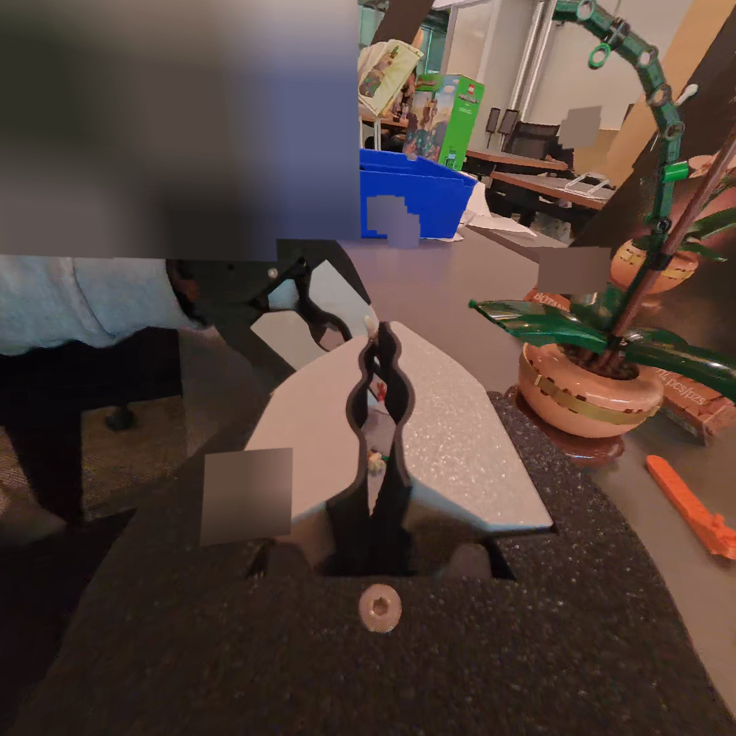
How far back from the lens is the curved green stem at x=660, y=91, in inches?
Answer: 5.6 in
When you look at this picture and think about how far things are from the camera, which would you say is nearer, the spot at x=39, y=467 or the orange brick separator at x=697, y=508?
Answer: the orange brick separator at x=697, y=508
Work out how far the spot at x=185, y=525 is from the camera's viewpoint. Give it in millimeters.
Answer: 65 mm
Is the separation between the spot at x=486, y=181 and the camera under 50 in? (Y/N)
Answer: N
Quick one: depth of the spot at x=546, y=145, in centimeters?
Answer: 277.2 cm
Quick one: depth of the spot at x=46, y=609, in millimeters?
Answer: 243 mm
